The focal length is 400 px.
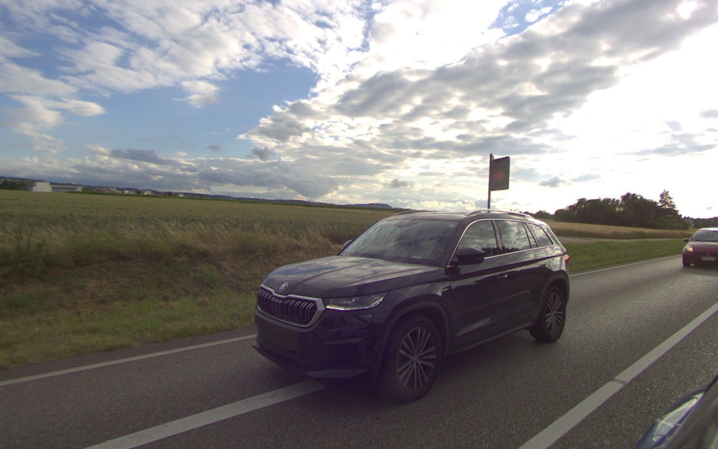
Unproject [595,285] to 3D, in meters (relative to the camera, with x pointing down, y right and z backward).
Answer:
(1.47, 5.98, -10.42)

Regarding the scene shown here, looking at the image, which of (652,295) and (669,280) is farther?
(669,280)

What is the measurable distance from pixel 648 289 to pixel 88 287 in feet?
40.3

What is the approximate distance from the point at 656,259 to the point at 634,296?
1211 cm

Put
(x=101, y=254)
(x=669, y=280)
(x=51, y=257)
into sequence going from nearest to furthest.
1. (x=51, y=257)
2. (x=101, y=254)
3. (x=669, y=280)

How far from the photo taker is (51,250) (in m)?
7.89

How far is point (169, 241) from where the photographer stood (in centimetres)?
965

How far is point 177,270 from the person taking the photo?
913cm

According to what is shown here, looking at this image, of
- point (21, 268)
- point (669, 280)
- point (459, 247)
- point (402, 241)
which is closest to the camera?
point (459, 247)

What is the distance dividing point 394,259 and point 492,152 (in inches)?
403

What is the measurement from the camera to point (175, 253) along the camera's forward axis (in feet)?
31.5

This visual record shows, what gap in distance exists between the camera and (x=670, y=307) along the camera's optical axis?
7589mm

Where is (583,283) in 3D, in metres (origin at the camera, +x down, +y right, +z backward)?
(1.45, 5.69, -10.46)

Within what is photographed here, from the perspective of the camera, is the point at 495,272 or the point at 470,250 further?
the point at 470,250

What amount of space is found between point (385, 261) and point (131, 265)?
7.21 metres

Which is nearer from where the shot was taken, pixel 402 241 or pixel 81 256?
pixel 402 241

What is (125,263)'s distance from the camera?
8751mm

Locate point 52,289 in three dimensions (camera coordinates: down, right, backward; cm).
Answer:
(117, -572, -733)

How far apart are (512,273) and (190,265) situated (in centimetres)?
757

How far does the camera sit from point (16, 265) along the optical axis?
739 centimetres

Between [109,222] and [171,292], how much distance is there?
641 cm

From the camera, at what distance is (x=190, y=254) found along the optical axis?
9.67 metres

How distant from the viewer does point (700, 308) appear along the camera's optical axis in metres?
7.55
